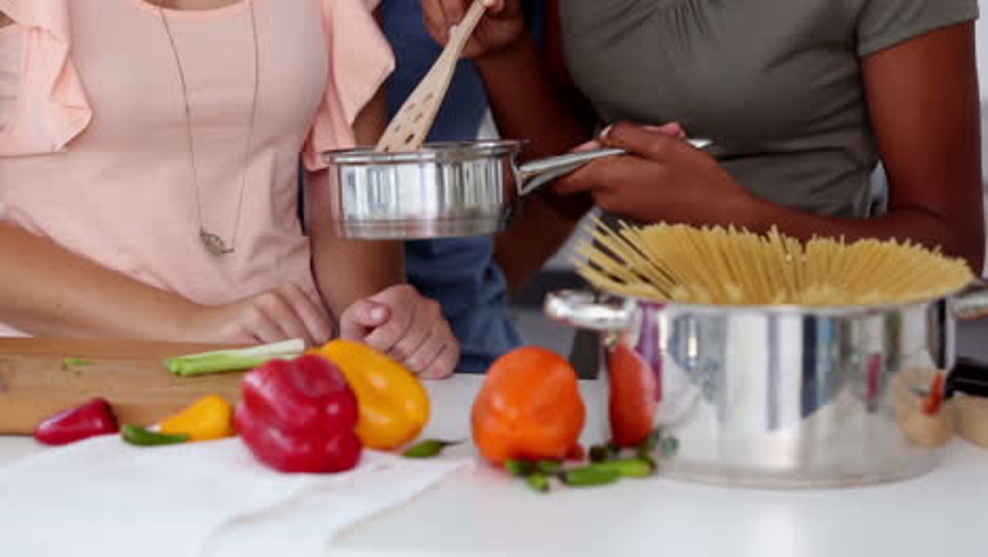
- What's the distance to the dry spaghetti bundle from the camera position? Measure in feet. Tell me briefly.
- 5 ft.
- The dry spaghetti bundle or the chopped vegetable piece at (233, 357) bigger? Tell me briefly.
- The dry spaghetti bundle wins.
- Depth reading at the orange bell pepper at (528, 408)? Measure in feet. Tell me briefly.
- I'd estimate 5 ft.
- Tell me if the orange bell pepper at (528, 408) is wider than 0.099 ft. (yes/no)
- Yes.
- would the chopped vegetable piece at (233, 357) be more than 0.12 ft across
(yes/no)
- No.
